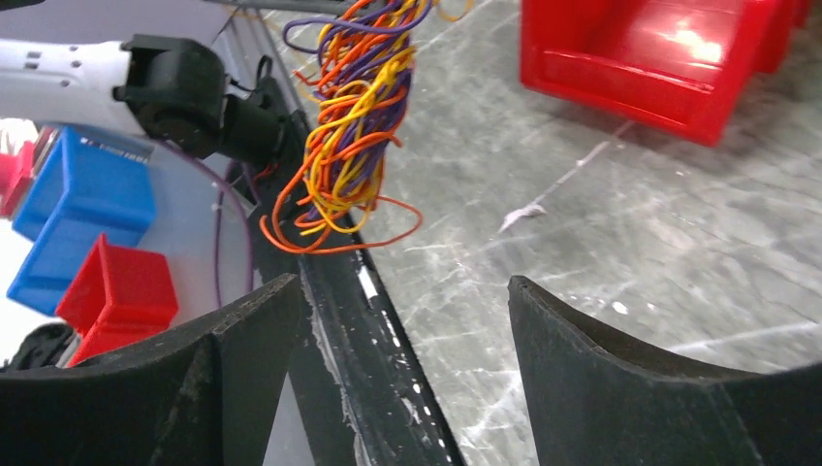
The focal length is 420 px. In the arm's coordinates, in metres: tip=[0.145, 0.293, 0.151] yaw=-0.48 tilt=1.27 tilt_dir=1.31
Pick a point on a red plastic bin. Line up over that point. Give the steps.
Red plastic bin: at (118, 306)
Spot straight below the gripper: (544, 322)
Offset right in the picture ≈ -0.444 m
Offset up in the picture ≈ 0.038 m
Picture right, in the arm's axes = (cos(yaw), sin(yaw)) = (cos(-0.48), sin(-0.48)) = (0.887, -0.462)
Picture up, in the arm's axes = (-sin(yaw), cos(yaw)) = (0.462, 0.887)
Move = offset right * picture right + offset up * picture up = -0.444 * (0.887, -0.462) + 0.038 * (0.462, 0.887) = (-0.376, 0.239) m
Goal = tip + move = (0.145, 0.293) + (-0.376, 0.239) = (-0.231, 0.532) m
Length of the move = sqrt((-0.376)^2 + 0.239^2) = 0.446 m
Lined up before moving (within 0.02 m)? 0.446 >= 0.02, so no
